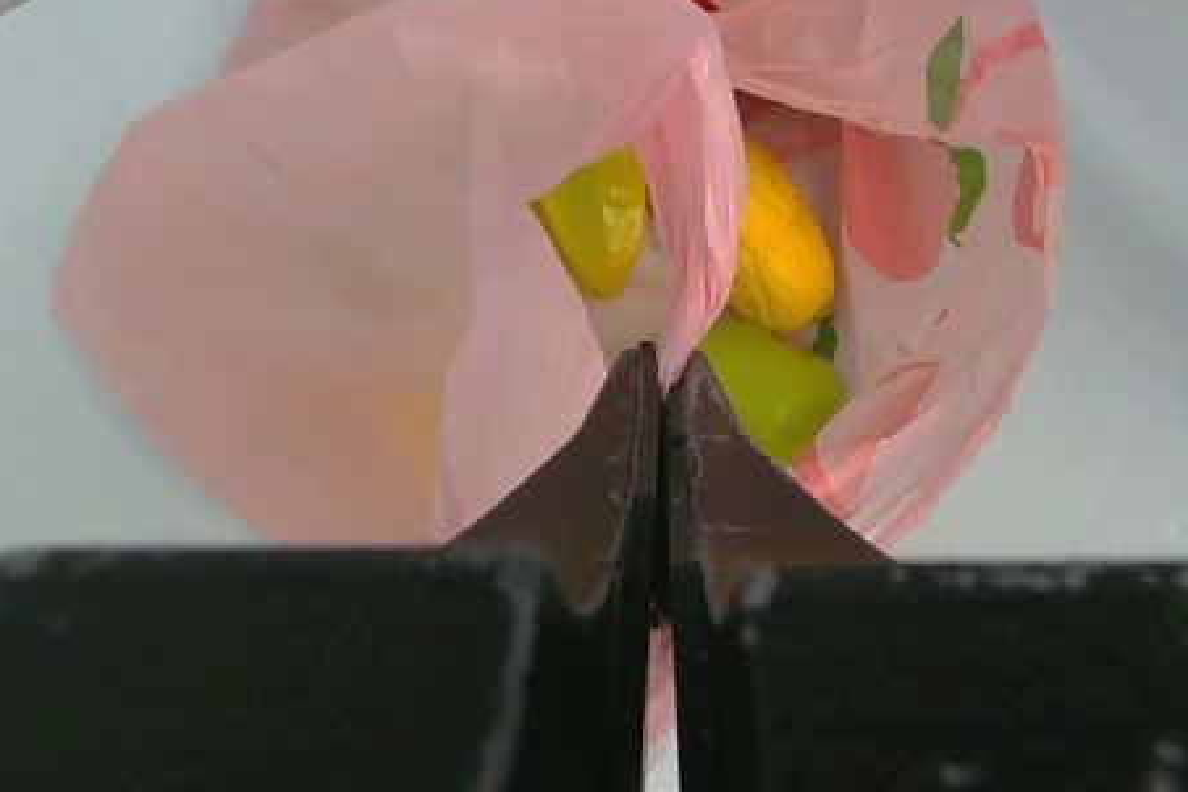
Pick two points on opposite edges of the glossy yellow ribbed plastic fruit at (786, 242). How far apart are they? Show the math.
Actual size ≈ 5.7 cm
Opposite edges: (778, 331), (793, 182)
Size in the image = √((793 − 778)² + (331 − 182)²) = 150 px
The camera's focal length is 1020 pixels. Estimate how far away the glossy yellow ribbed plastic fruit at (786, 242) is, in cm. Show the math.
Distance from the camera = focal length × actual size ÷ size in the image = 1020 × 5.7 ÷ 150 = 38.8 cm
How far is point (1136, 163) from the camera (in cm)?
42.1
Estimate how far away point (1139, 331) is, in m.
0.401
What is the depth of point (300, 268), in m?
0.380
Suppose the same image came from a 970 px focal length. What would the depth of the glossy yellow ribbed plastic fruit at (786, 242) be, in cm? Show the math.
Distance from the camera = focal length × actual size ÷ size in the image = 970 × 5.7 ÷ 150 = 36.9 cm
